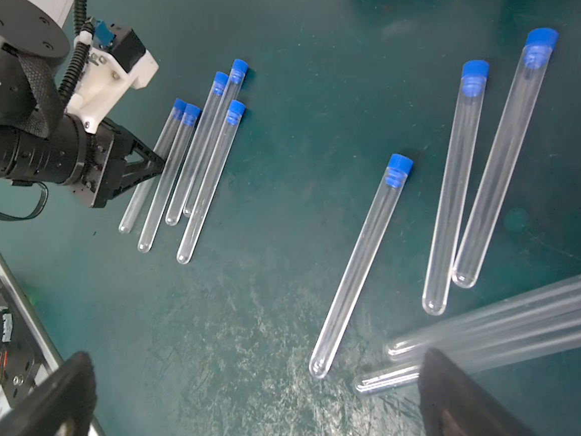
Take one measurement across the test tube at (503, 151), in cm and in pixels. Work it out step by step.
True span ≈ 16.9 cm
Edges: (459, 285), (545, 28)
Apparent span = √((545 − 459)² + (285 − 28)²) = 271 px
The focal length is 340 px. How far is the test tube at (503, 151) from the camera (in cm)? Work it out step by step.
Depth = focal length × true span / apparent span = 340 × 16.9 / 271 = 21.2 cm
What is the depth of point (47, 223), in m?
0.503
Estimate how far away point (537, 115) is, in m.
0.221
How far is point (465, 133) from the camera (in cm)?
23.9
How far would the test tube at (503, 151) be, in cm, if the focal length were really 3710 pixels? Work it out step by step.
Depth = focal length × true span / apparent span = 3710 × 16.9 / 271 = 231.4 cm
